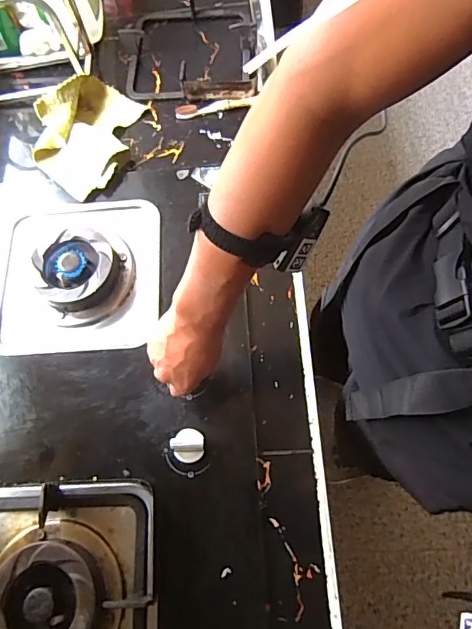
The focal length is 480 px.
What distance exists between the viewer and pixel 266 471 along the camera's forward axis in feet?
1.816

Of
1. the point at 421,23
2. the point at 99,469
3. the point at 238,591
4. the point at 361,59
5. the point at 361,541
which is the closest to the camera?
the point at 421,23

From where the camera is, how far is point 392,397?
0.429 meters

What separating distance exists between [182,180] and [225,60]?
260 millimetres

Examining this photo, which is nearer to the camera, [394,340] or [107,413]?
[394,340]

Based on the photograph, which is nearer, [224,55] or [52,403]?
[52,403]

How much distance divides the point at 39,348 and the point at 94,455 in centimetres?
16.3

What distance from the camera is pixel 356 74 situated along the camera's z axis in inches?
11.03

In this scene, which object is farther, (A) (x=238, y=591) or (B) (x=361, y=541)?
(B) (x=361, y=541)

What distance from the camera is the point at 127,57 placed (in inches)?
32.68

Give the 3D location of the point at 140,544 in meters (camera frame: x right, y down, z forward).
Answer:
(-0.106, 0.255, 0.520)

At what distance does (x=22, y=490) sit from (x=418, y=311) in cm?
47.7

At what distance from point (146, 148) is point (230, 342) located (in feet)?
1.178

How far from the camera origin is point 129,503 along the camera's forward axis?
53.9 centimetres

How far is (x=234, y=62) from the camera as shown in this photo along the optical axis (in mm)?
809

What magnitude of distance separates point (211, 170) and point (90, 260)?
222 mm

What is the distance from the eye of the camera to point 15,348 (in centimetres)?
61.7

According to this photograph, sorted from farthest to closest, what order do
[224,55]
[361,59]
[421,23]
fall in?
[224,55], [361,59], [421,23]

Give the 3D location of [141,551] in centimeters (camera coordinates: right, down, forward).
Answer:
(-10.4, 26.1, 51.7)

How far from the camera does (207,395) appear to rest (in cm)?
59.0

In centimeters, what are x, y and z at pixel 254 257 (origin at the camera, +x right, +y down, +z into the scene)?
(1.5, -4.8, 40.0)

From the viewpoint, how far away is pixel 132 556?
1.697ft

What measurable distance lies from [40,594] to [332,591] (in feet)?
0.994
